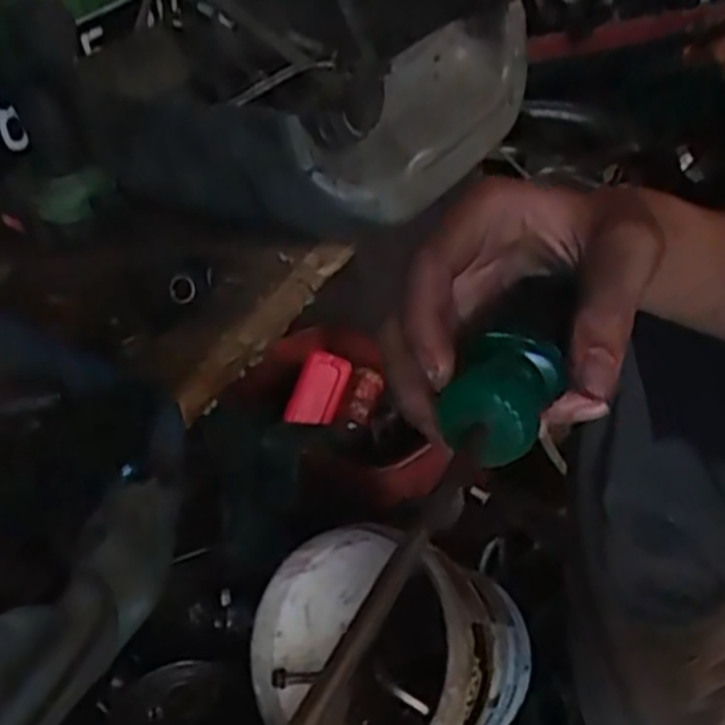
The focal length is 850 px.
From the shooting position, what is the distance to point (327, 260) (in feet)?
2.27

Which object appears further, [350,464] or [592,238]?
[350,464]

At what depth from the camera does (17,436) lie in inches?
20.25

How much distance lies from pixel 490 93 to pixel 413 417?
49.5 cm

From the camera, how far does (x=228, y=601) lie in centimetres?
94.5

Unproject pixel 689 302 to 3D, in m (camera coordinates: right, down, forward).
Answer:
(0.152, -0.028, 0.393)

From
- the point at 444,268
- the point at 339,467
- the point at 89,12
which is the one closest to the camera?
the point at 444,268

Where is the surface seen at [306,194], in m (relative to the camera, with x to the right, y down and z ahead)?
(-0.047, -0.141, 0.715)

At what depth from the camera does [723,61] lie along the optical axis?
2.968 feet

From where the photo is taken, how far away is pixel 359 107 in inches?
23.75

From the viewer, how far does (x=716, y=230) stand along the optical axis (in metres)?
0.37

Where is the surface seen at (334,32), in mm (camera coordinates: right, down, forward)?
(-26, -308, 791)

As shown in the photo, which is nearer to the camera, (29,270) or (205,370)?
(205,370)

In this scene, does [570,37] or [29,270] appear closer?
[29,270]

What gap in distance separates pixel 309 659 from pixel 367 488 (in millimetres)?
210

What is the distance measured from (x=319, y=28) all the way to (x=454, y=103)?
0.638 feet

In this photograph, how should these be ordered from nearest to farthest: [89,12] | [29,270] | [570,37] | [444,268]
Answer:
[444,268]
[29,270]
[89,12]
[570,37]

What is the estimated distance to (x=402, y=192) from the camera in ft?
2.13

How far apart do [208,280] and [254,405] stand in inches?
14.95

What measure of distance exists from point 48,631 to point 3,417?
203mm

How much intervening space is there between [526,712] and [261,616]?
270 mm

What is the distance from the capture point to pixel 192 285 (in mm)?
635

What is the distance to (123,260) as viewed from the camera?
71.2 centimetres
